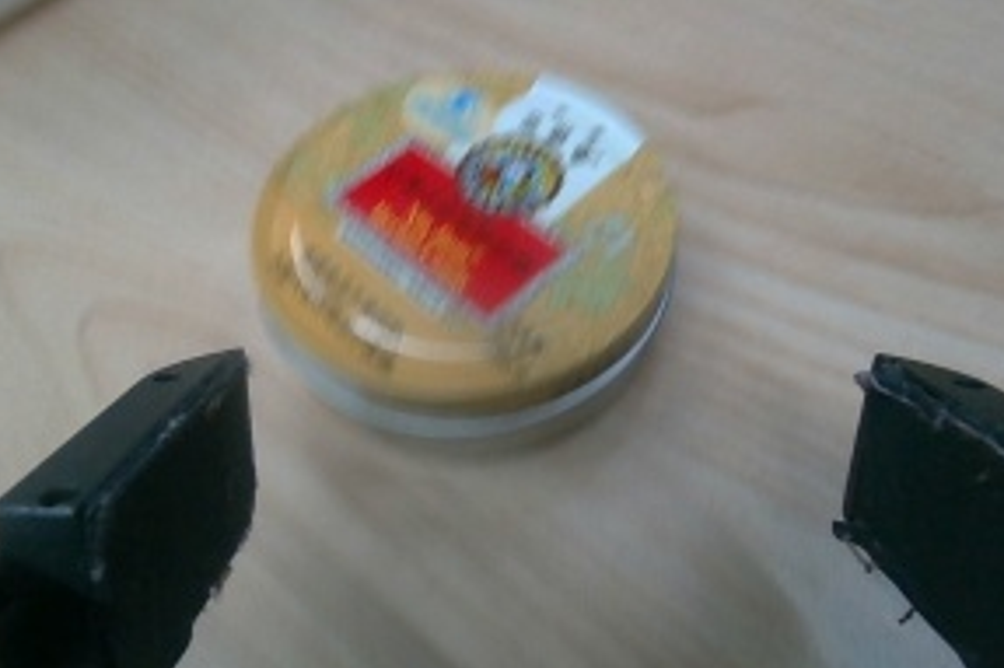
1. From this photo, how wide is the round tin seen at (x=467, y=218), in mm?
66
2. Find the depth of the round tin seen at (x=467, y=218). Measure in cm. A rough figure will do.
12
